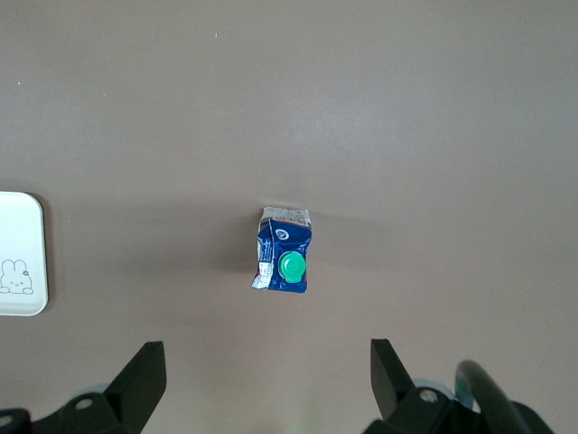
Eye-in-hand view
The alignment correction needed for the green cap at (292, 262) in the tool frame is 1.4 cm right and 2.2 cm down.
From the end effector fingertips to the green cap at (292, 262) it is 25.4 cm.
